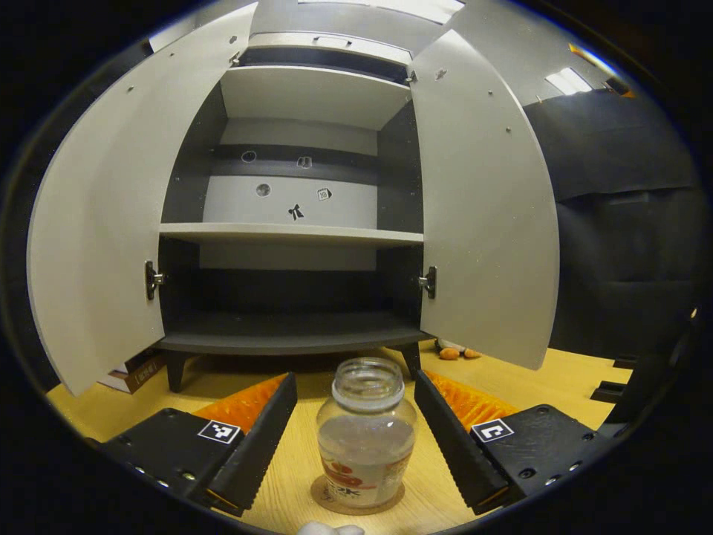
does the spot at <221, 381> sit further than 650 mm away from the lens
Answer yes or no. No
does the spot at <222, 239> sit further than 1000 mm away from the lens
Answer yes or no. No
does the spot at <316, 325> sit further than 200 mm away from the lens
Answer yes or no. Yes
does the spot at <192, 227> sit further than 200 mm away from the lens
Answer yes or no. Yes
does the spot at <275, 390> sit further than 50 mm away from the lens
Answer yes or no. Yes
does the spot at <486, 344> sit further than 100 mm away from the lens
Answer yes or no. Yes
